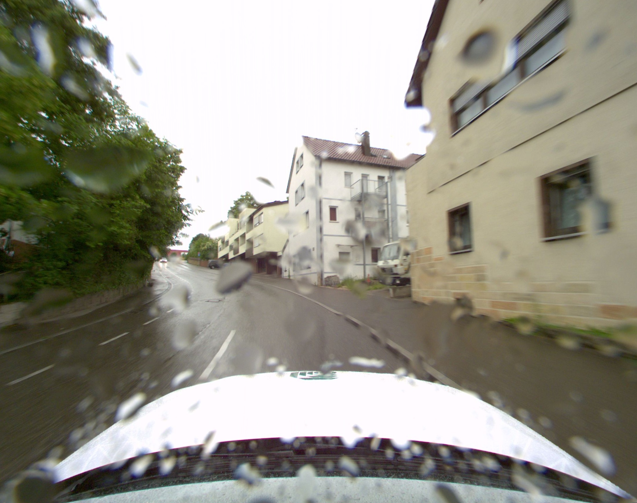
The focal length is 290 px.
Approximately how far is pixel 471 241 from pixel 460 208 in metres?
0.99

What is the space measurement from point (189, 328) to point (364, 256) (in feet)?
49.4

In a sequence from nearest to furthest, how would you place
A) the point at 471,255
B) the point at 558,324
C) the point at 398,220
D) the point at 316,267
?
the point at 558,324 < the point at 471,255 < the point at 316,267 < the point at 398,220

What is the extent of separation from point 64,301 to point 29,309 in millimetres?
1421

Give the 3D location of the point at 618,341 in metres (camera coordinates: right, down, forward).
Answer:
(4.24, 1.26, 4.14)

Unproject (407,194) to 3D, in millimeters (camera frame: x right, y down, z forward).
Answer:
(3141, -1996, 10329)

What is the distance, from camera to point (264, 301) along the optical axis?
12.3 m

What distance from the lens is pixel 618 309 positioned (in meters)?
4.44

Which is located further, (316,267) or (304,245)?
(304,245)

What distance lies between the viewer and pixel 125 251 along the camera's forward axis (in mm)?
12996

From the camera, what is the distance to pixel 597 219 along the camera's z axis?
15.6ft

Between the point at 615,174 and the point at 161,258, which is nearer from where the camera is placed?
the point at 615,174

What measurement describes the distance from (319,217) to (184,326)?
13466mm

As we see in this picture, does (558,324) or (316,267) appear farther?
(316,267)

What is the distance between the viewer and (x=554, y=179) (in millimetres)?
5475

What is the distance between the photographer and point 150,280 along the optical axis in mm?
24253

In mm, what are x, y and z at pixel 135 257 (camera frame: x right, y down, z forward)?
(-9588, 307, 14587)

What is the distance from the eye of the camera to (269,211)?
3521 centimetres

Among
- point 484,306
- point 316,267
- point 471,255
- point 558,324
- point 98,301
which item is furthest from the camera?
point 316,267

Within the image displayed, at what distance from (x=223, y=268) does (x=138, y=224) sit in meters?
37.9

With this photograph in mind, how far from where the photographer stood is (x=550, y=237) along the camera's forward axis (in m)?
5.55

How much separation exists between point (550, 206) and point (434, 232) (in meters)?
3.36

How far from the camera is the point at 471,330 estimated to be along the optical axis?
6190 mm
